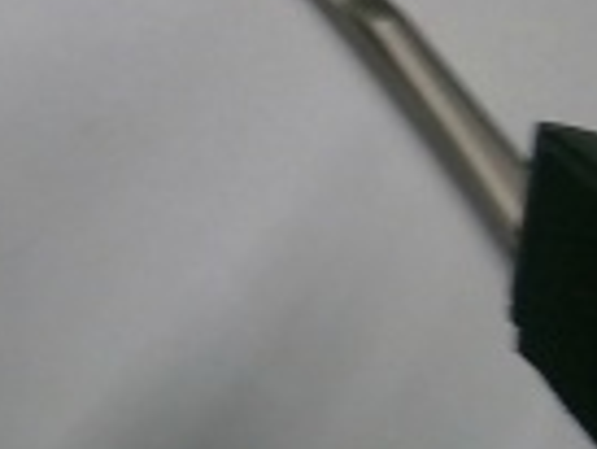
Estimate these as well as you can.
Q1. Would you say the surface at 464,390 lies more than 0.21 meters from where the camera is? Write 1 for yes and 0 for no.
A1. 0

